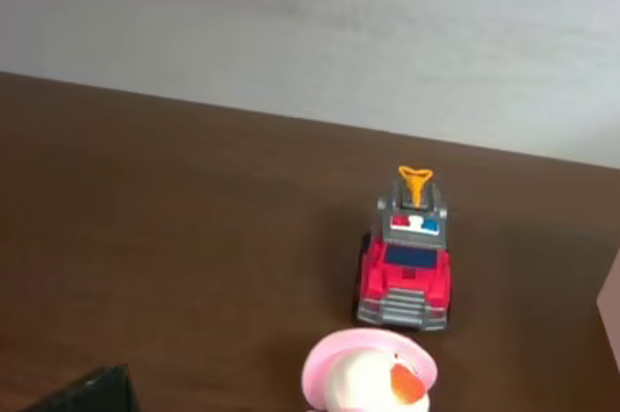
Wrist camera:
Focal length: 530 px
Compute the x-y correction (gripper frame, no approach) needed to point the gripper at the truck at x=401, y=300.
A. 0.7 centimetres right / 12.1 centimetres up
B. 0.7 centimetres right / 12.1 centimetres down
B. 0.7 centimetres right / 12.1 centimetres down
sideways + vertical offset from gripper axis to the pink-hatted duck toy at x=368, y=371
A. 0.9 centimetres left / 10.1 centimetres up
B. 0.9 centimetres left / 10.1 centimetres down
B. 0.9 centimetres left / 10.1 centimetres down
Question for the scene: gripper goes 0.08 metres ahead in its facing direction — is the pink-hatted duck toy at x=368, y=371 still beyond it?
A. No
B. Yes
B. Yes
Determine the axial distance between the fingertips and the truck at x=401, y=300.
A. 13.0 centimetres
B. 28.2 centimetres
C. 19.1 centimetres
C. 19.1 centimetres
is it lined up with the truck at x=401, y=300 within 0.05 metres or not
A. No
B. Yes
A. No
